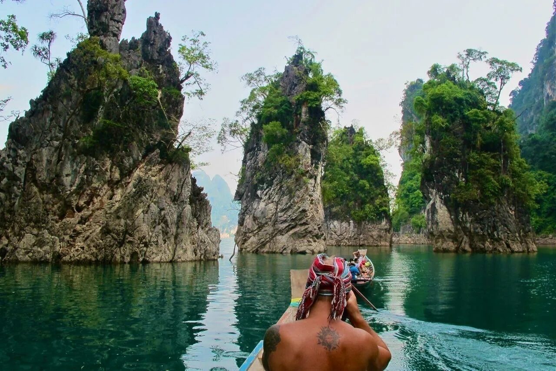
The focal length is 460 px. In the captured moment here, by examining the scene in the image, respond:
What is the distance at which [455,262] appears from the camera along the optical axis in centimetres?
3259

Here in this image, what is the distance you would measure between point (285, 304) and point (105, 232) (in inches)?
609

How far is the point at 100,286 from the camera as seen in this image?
1686 cm

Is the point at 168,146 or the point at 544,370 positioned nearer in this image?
the point at 544,370

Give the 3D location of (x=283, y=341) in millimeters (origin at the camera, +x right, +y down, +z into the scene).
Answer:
(39, 1032, 3066)

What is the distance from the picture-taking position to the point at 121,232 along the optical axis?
26625mm

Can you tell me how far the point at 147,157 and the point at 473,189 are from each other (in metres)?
32.8

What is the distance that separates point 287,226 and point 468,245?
1863 centimetres

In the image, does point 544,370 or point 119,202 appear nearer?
point 544,370

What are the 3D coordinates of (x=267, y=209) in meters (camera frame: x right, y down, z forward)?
(-1.15, 2.63, 49.91)

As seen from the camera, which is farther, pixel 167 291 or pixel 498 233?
pixel 498 233

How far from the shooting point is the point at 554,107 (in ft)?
242

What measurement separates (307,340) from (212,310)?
35.2 ft

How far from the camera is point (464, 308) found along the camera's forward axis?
46.6 ft

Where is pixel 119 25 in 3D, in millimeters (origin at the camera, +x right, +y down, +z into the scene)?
(-10734, -10837, 31312)

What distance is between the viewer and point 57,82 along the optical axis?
28.3 m

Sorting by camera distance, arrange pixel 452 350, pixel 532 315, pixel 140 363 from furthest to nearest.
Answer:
pixel 532 315 > pixel 452 350 > pixel 140 363

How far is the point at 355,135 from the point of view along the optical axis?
7138 cm

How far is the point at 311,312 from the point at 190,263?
27.3 m

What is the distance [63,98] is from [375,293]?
22.0 metres

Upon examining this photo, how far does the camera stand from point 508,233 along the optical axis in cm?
4622

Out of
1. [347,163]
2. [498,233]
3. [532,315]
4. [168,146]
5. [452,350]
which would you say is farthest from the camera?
[347,163]

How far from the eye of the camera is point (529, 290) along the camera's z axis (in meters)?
18.0
